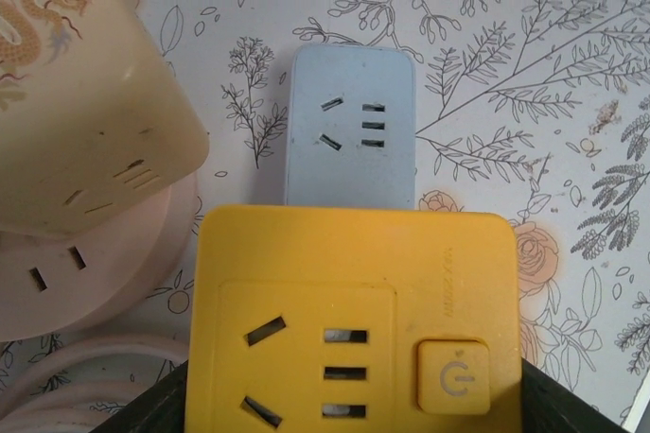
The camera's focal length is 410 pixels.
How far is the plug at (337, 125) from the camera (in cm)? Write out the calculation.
True size ~ 4.3 cm
Opposite edges: (288, 124), (414, 128)
Size in the image = sqrt((414 - 288)**2 + (128 - 124)**2) = 126 px
Distance = focal length * true size / size in the image = 410 * 4.3 / 126 = 14.0 cm
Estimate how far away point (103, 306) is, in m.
0.131
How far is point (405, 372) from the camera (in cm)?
7.2
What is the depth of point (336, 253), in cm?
7.4
